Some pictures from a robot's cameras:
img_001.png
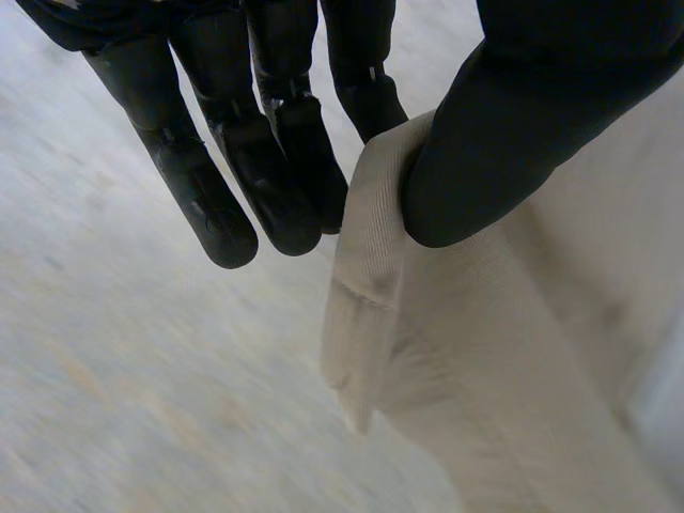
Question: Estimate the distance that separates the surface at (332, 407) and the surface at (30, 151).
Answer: 61.7 centimeters

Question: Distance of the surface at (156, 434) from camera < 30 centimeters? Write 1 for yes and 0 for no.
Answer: 0

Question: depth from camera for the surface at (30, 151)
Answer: 66.0 centimeters

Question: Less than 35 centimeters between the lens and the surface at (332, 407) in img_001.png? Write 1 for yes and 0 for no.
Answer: 0

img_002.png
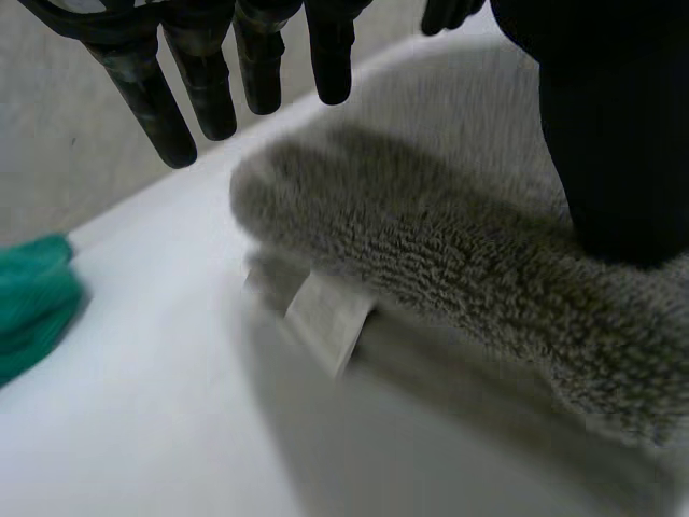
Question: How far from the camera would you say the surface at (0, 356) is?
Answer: 26.9 centimeters

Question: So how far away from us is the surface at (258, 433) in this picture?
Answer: 16.3 centimeters

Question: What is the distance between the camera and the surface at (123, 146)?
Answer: 59.9 centimeters

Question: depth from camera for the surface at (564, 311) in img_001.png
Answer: 58.7 centimeters

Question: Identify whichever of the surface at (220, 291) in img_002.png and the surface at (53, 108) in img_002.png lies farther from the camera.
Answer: the surface at (53, 108) in img_002.png

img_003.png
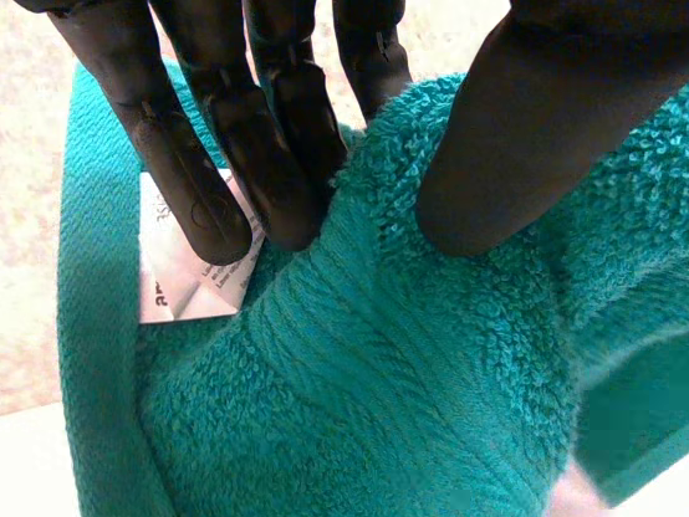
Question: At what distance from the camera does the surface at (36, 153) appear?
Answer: 55.3 centimeters

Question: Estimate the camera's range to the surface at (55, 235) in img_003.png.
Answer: 57.3 centimeters

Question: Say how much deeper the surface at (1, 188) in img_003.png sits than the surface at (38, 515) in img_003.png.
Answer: 15.8 centimeters

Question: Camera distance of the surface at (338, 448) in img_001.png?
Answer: 53.0 centimeters

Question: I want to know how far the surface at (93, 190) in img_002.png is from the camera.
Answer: 60.2 centimeters

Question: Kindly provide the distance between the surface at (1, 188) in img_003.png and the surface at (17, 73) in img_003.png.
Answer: 12.7 centimeters

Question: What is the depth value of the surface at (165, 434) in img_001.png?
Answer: 53.3 centimeters

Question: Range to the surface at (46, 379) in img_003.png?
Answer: 58.8 centimeters

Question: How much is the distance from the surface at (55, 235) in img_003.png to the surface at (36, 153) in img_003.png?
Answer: 9.5 centimeters

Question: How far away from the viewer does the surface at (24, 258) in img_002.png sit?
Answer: 38.7 centimeters

